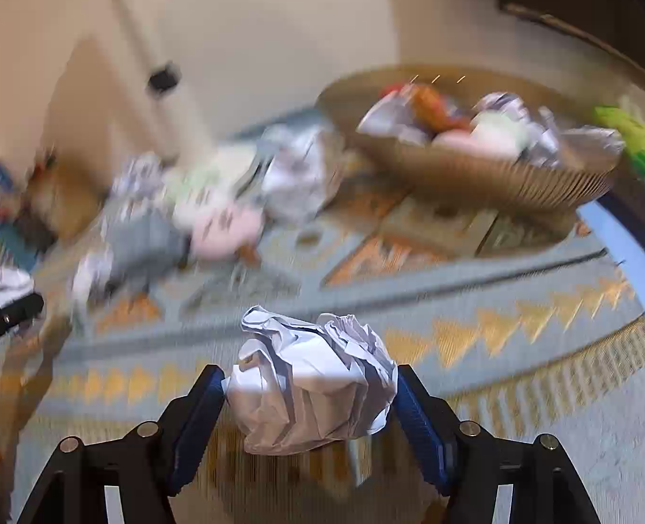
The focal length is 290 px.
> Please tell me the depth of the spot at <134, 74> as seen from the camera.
10.4 in
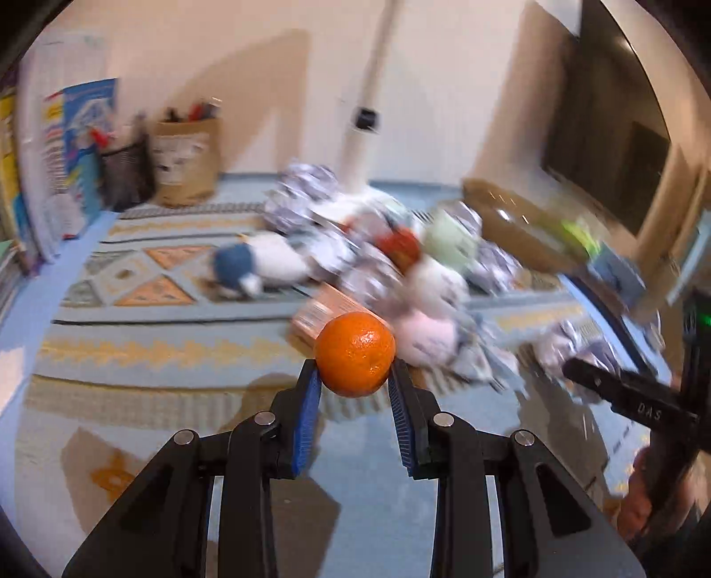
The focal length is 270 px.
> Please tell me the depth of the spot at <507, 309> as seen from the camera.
11.6 in
